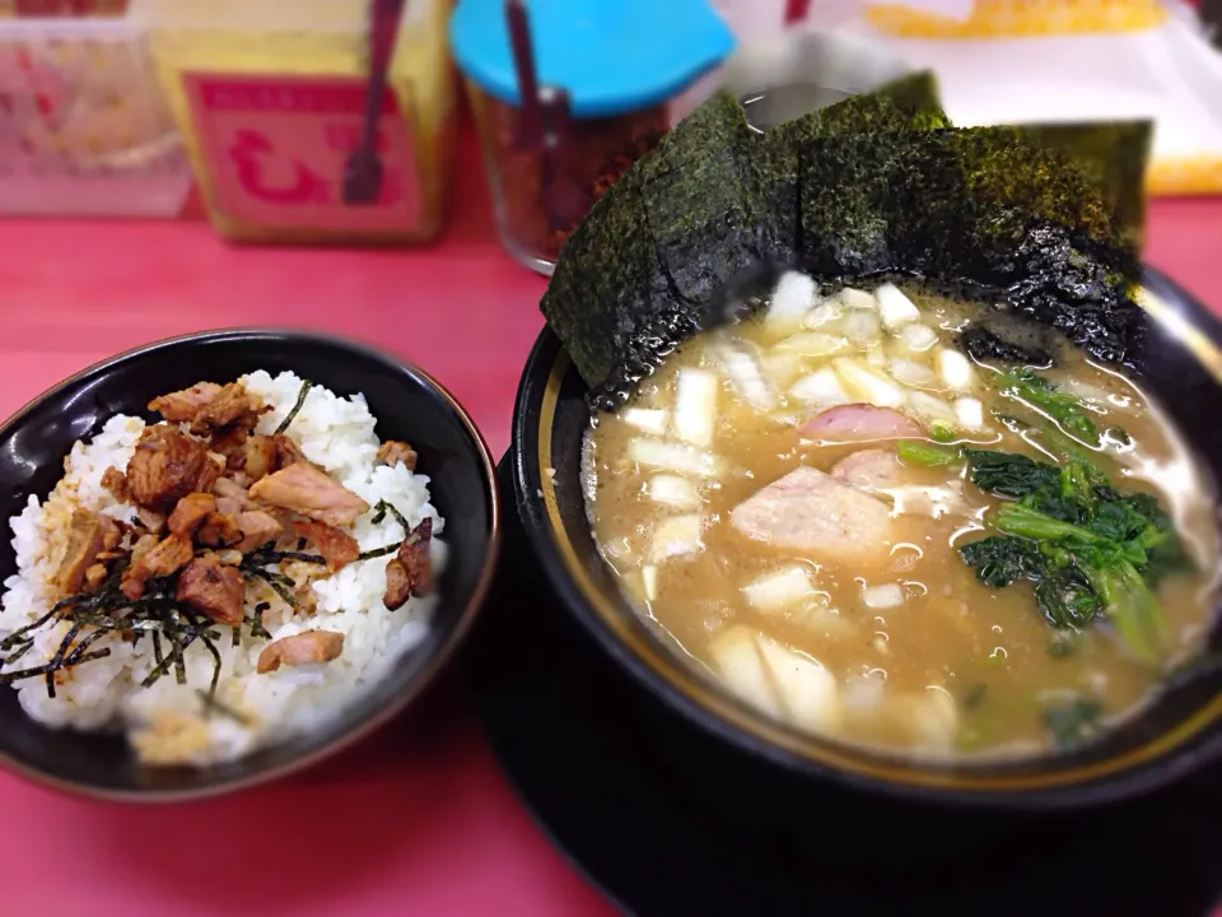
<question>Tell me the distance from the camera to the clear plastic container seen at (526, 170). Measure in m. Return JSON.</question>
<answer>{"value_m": 0.542}</answer>
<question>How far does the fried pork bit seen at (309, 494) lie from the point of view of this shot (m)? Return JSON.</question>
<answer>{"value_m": 0.421}</answer>
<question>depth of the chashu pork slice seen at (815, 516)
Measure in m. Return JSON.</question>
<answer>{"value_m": 0.420}</answer>
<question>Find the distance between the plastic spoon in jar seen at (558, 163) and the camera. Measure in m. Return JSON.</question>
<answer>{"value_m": 0.533}</answer>
